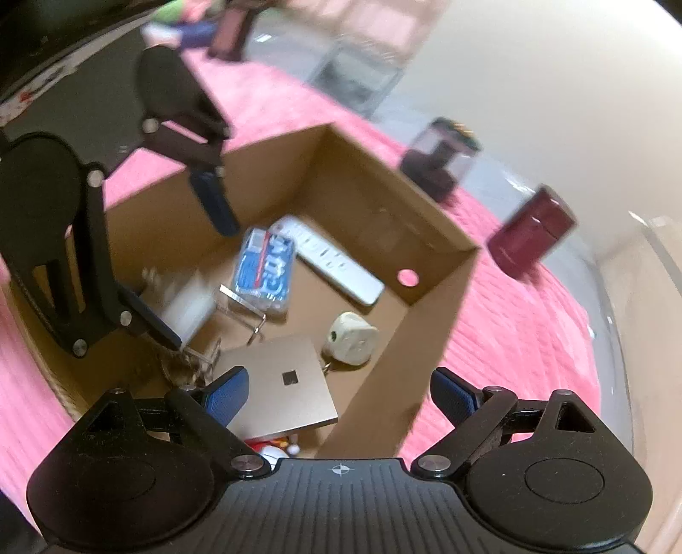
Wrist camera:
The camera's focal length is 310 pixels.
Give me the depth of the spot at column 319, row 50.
121.3 cm
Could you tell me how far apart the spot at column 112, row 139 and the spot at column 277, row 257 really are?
20.1 cm
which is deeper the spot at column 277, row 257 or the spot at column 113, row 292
the spot at column 277, row 257
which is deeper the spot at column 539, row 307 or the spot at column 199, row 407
the spot at column 539, row 307
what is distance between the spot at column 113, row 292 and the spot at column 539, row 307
65.3 cm
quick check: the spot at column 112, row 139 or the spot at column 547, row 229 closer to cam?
the spot at column 112, row 139
